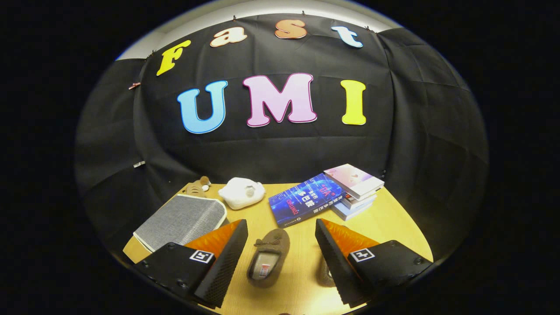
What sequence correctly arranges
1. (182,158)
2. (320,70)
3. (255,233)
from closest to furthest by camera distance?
(255,233), (320,70), (182,158)

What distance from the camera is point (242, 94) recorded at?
64.1 cm

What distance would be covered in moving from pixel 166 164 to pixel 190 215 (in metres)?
0.79

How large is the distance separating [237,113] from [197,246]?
0.73 metres

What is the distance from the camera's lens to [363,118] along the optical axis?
697 mm

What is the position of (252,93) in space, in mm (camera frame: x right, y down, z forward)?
(-158, -408, 638)

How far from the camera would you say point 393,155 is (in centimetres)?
76.1

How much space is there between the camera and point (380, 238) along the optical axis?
309 mm

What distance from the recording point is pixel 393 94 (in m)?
0.62

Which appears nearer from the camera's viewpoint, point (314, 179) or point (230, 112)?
point (314, 179)

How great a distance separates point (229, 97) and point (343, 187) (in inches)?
28.93

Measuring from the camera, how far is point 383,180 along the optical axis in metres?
0.87

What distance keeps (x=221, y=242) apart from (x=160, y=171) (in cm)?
112.0

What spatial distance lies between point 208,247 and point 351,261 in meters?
0.10

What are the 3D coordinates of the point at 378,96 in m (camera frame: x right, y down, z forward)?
(0.582, -0.472, 0.638)

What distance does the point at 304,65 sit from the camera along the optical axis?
58.1cm

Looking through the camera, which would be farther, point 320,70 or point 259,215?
point 320,70

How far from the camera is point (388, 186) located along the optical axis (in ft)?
2.72

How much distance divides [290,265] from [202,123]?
0.84 meters

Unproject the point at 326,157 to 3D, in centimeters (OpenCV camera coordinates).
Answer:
(23.9, -3.6, 77.7)

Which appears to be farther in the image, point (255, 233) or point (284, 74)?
point (284, 74)

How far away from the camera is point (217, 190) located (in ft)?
2.36

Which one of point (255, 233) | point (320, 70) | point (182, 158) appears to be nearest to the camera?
point (255, 233)
